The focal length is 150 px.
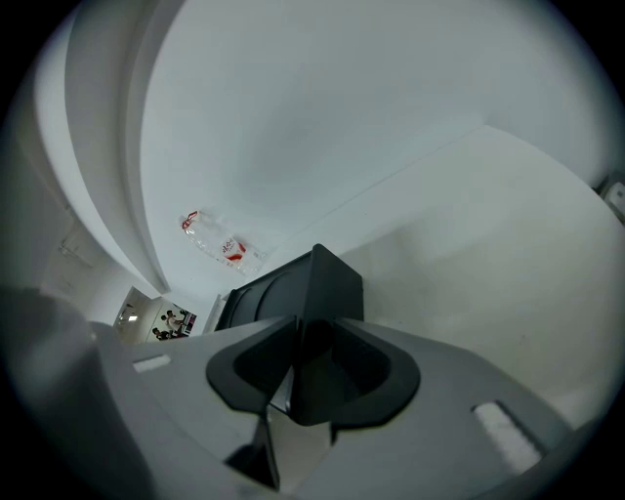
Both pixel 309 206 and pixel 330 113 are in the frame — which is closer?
pixel 330 113

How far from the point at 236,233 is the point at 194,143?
0.286 meters

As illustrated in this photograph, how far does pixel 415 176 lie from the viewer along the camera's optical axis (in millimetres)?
203

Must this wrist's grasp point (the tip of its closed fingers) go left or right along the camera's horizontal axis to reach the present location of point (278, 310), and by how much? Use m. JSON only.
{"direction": "left", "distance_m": 0.030}

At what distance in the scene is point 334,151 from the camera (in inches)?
9.63

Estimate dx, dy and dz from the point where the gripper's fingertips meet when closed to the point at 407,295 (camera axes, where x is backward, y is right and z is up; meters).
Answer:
(-0.021, 0.099, 0.004)

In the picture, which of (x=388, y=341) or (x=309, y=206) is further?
(x=309, y=206)

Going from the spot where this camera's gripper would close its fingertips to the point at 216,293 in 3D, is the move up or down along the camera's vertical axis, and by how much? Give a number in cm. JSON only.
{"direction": "down", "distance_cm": 31.4}

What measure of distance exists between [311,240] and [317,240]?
26mm

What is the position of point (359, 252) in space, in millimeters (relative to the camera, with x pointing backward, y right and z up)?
(-209, 66, -9)

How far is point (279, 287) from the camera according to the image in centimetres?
15.9

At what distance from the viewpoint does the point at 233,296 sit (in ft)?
0.797

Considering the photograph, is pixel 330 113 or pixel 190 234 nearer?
pixel 330 113

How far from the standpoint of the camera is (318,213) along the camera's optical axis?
35.5cm

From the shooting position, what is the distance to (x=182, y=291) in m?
1.288

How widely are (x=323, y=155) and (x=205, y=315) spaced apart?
1.172m

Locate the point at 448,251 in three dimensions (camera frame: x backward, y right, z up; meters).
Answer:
(-0.117, 0.133, -0.005)

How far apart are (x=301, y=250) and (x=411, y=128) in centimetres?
32.9

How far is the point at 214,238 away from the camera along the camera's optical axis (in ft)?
1.372

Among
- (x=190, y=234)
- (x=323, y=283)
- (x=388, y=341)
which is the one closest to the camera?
(x=388, y=341)

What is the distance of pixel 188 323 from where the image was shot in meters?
2.324

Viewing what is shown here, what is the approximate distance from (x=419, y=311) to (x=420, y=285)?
0.025 metres

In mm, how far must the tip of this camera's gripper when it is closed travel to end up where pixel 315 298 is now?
18

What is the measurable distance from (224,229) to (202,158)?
0.754 ft

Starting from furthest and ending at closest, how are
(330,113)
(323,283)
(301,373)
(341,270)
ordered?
(330,113) → (341,270) → (323,283) → (301,373)

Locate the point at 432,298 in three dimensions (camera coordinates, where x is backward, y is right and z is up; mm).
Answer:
(-109, 106, -47)

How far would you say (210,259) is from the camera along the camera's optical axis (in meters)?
0.606
